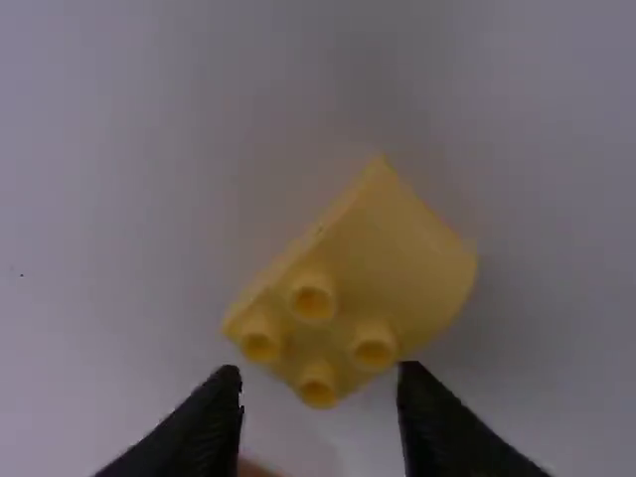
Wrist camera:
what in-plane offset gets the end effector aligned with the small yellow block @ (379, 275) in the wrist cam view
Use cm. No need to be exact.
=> Right by 1 centimetre; up by 3 centimetres
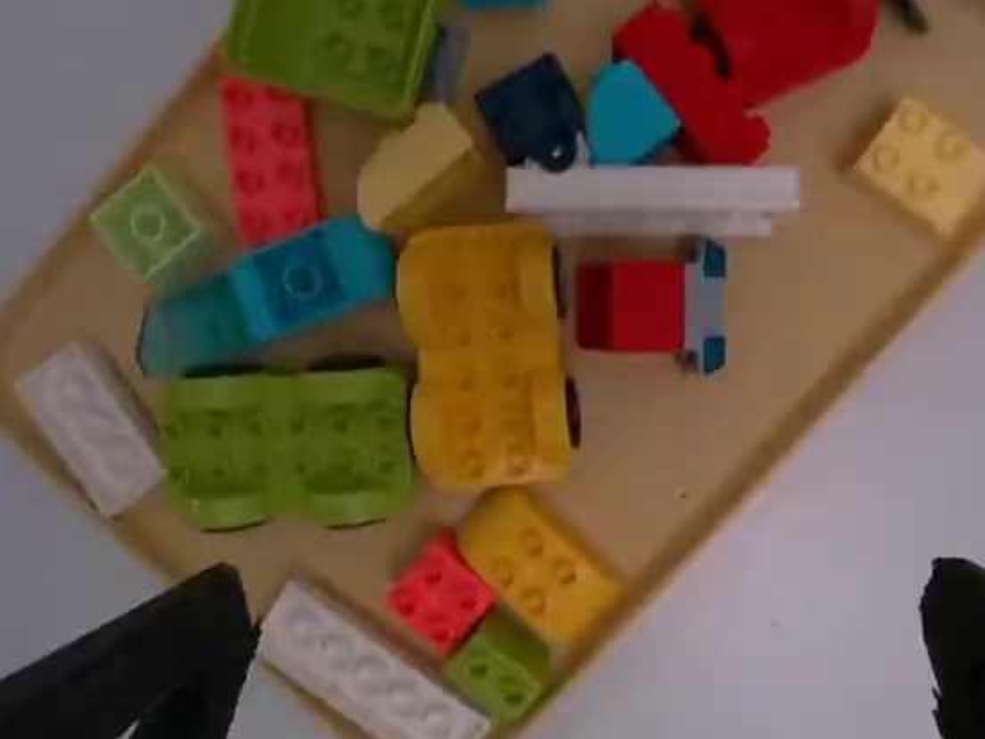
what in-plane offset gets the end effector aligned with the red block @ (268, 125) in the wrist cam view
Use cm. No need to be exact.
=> Left by 12 centimetres; up by 3 centimetres
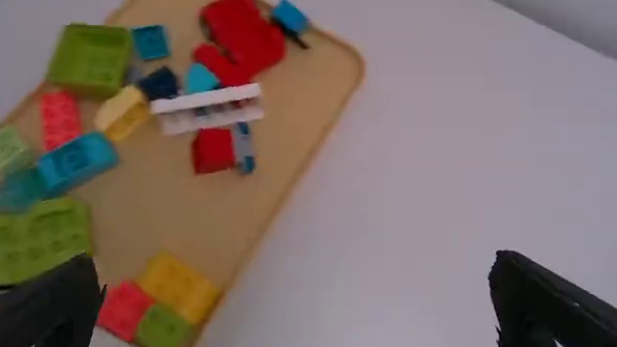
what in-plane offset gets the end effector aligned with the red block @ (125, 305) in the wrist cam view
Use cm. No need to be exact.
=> Left by 13 centimetres; down by 18 centimetres
